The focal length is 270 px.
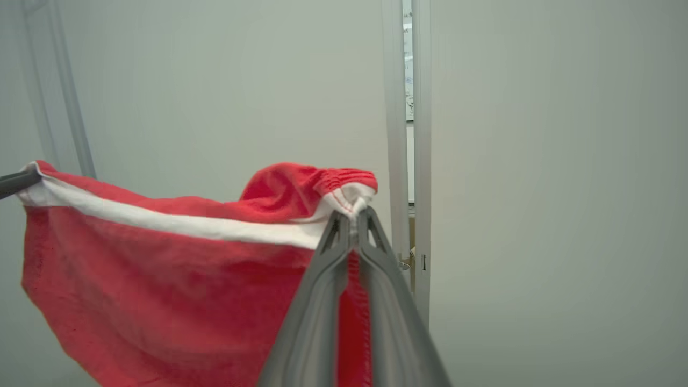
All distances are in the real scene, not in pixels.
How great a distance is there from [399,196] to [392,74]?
23.1cm

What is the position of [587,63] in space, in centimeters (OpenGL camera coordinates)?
(36.6, 19.8, -38.6)

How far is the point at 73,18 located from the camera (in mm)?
607

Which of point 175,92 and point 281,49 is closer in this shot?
point 281,49

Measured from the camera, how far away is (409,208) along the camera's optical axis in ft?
1.793

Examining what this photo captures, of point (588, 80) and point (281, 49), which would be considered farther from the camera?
point (281, 49)

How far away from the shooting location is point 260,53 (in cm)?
50.0

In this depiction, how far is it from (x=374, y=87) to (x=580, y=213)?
40.9 cm

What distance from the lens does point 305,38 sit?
18.56 inches

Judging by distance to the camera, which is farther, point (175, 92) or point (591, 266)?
point (175, 92)

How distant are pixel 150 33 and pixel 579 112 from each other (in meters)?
0.830

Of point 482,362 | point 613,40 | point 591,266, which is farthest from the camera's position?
point 482,362

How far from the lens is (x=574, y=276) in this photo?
0.459m

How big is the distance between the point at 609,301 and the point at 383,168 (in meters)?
0.458

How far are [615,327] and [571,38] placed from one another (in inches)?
19.48

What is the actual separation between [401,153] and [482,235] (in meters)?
0.218

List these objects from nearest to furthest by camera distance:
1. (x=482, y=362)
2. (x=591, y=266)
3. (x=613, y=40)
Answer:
1. (x=613, y=40)
2. (x=591, y=266)
3. (x=482, y=362)

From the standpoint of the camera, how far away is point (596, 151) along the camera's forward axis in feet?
1.350

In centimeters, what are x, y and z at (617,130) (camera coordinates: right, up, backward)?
(42.1, 9.9, -39.5)

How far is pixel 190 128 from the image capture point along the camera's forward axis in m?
0.604

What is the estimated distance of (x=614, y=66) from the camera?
0.375m

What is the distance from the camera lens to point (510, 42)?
413 mm

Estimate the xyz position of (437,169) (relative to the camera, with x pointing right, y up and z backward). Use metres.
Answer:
(0.178, 0.048, -0.508)
